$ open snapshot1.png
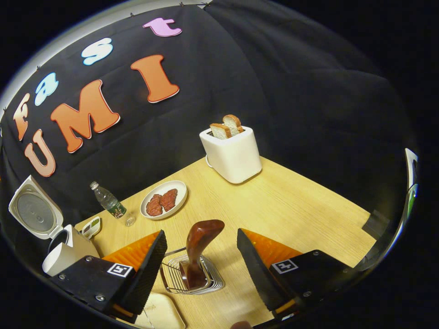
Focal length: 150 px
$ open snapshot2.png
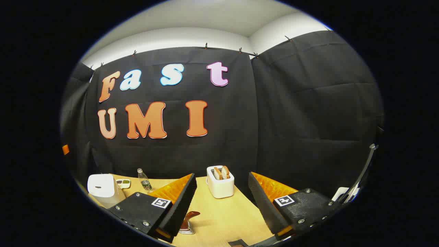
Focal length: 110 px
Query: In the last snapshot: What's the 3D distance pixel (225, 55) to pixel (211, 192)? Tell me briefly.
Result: 49 in or so.
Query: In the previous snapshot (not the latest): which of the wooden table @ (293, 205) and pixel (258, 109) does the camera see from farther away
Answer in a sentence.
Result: Pixel (258, 109) is the farther one.
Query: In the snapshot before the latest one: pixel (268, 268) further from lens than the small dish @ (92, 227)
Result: no
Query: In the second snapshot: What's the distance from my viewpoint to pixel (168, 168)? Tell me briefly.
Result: Roughly 30 in.
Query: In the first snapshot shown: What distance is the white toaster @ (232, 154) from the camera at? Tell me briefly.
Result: Roughly 15 in.
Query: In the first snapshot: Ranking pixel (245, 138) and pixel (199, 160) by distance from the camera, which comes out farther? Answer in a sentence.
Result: That's pixel (199, 160).
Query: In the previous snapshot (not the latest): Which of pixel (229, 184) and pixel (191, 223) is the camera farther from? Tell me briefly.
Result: Pixel (229, 184), by depth.
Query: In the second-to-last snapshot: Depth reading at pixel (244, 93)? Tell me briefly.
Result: 28 in or so.
